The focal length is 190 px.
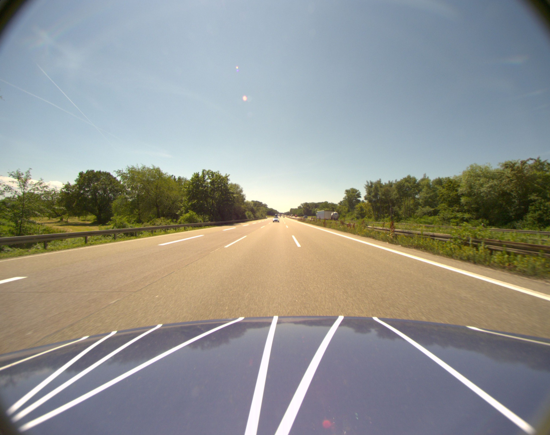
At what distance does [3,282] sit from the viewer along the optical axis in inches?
202

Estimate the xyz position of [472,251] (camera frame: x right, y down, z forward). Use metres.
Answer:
(6.75, 1.08, 6.65)

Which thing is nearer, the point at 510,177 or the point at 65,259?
the point at 65,259

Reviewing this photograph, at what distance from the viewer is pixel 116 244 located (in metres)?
12.1

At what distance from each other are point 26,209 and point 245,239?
1036 inches

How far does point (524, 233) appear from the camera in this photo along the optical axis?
69.7 ft

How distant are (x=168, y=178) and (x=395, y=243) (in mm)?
49695

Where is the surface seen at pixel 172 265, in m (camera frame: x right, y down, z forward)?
(-3.62, 1.61, 6.76)

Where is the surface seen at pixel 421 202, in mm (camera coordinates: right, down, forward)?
(33952, -3869, 45047)

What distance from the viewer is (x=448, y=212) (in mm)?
34244

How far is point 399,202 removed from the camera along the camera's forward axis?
48684mm

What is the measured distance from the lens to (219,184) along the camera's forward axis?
1544 inches

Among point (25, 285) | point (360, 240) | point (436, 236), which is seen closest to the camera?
point (25, 285)

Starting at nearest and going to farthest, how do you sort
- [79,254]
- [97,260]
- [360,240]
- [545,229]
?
[97,260] < [79,254] < [360,240] < [545,229]

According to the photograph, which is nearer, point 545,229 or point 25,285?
point 25,285

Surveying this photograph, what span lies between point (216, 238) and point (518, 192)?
3694cm

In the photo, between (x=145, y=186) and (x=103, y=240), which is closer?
(x=103, y=240)

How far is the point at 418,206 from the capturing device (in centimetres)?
4521

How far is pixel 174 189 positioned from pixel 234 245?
46.3m

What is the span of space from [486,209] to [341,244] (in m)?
33.3

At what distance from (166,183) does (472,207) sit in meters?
63.1

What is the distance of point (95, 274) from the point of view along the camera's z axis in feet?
19.1

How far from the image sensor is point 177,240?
546 inches
